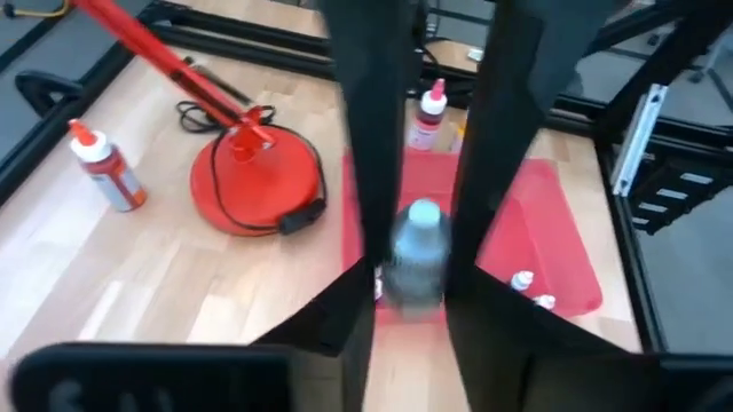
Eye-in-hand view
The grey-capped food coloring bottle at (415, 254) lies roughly 3 centimetres from the fingertips.
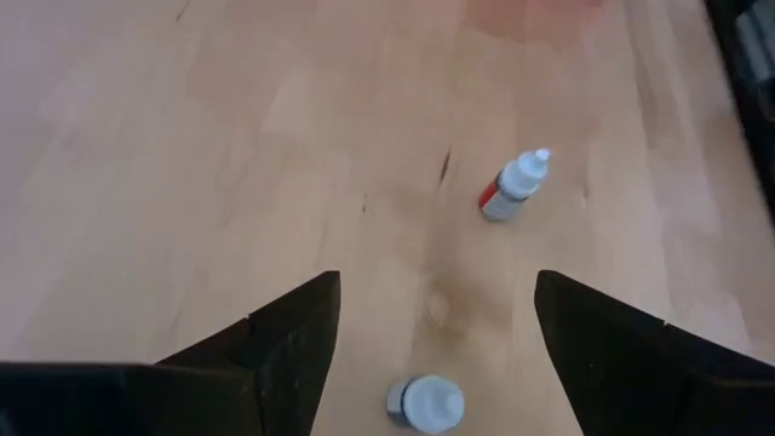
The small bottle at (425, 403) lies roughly 5 centimetres from the fingertips.
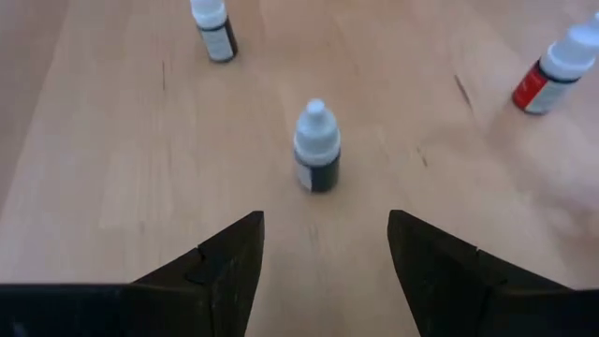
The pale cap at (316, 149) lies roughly 3 centimetres from the fingertips.
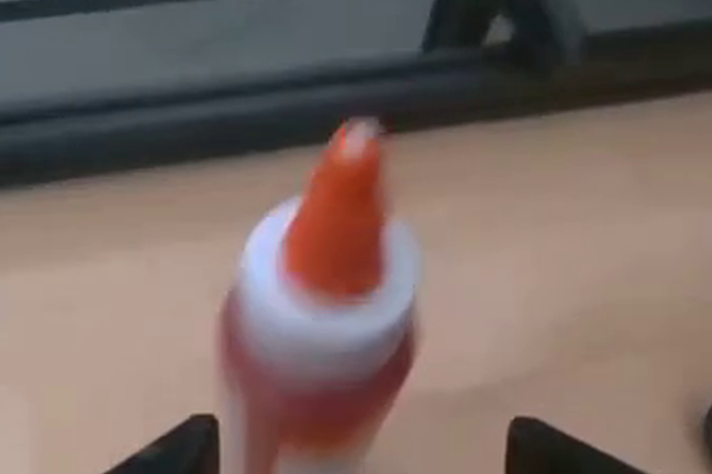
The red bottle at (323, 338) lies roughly 2 centimetres from the fingertips.
